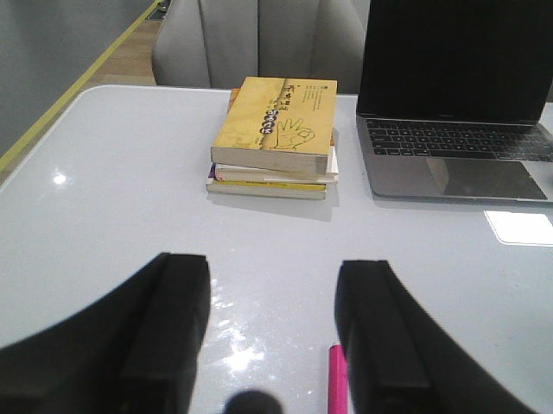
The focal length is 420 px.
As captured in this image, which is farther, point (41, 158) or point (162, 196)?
point (41, 158)

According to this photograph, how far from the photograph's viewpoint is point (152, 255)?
1.524ft

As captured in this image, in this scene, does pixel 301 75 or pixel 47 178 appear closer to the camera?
pixel 47 178

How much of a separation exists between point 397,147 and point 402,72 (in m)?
0.127

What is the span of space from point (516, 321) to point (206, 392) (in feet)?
0.974

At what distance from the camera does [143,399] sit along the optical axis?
75 mm

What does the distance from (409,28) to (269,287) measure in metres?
0.448

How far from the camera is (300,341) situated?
0.387 meters

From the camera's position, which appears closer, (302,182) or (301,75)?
(302,182)

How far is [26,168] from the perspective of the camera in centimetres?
58.0

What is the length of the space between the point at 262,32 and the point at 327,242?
0.685m

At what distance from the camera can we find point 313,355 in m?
0.378

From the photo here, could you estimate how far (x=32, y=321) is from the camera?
39.6 cm

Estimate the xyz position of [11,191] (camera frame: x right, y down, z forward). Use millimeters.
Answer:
(-337, 4, 542)

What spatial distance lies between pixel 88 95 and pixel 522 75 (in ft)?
2.364

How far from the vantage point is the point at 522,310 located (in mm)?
423

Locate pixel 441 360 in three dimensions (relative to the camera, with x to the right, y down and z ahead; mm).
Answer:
(29, 31, 76)

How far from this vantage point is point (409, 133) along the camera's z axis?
2.182 ft

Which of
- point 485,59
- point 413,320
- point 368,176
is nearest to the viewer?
point 413,320

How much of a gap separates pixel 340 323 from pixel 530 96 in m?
0.721

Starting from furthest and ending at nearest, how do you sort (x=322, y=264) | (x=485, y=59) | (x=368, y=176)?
(x=485, y=59) → (x=368, y=176) → (x=322, y=264)

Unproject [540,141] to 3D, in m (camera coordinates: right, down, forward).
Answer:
(0.405, -0.072, 0.659)

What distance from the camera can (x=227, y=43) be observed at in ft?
3.268
